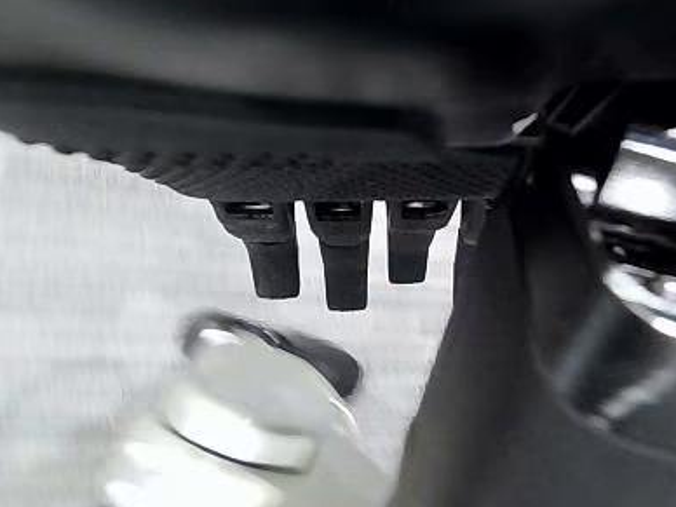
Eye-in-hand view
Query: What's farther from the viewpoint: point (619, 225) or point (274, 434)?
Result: Point (274, 434) is the more distant one.
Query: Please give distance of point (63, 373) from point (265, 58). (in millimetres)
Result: Estimated: 611 mm.
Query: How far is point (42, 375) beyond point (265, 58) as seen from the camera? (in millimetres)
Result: Roughly 528 mm.
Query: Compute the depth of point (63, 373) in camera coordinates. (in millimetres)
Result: About 587 mm from the camera.
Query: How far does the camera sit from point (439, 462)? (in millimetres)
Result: 87 mm, roughly.
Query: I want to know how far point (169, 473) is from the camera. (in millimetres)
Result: 241 mm or so.
